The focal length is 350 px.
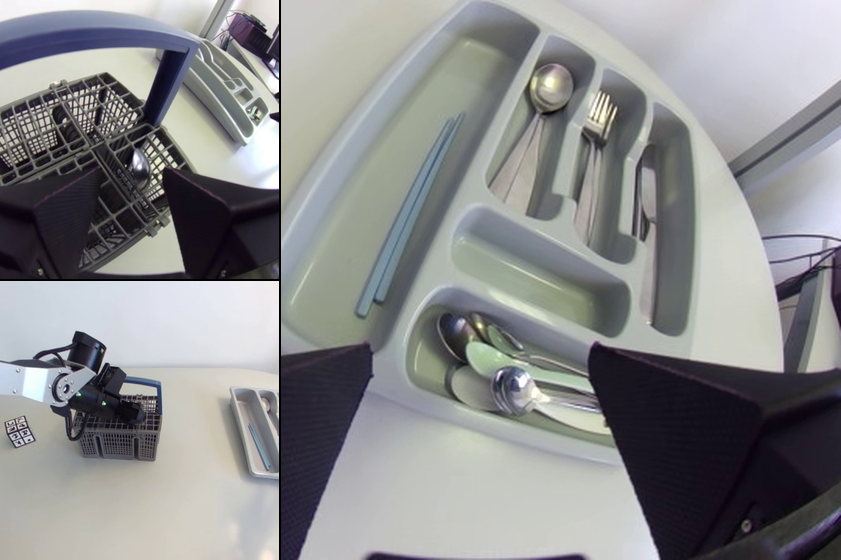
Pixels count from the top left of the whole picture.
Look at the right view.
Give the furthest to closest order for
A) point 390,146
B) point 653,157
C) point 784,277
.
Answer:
1. point 784,277
2. point 653,157
3. point 390,146

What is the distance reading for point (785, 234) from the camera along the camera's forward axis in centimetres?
87.8

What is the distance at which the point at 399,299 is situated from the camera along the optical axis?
17.9 centimetres

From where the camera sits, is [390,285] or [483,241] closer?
[390,285]

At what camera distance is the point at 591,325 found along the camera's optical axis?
24.7 centimetres

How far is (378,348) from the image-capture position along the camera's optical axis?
161 mm

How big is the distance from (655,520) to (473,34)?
0.401 metres

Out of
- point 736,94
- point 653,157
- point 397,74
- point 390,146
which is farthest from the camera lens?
point 736,94

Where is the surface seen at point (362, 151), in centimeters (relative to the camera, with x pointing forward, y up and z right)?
(19.6, 8.6, -12.8)

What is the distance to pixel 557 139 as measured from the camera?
0.296 meters

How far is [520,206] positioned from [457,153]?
6.3cm

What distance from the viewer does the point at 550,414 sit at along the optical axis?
0.221m

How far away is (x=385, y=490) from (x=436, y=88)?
1.015 ft

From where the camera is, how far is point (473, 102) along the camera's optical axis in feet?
0.913

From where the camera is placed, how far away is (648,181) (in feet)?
1.187

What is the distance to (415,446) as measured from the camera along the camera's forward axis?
17.7cm

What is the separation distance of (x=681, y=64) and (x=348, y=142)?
2.175 feet

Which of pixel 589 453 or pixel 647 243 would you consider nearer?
pixel 589 453

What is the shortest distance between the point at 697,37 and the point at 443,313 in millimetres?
669

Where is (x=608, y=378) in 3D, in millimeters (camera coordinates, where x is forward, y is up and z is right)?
(105, -30, 15)

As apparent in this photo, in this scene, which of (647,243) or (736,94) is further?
(736,94)

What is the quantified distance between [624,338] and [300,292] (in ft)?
0.667

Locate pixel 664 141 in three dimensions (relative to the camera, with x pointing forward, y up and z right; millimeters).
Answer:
(376, 156, 126)
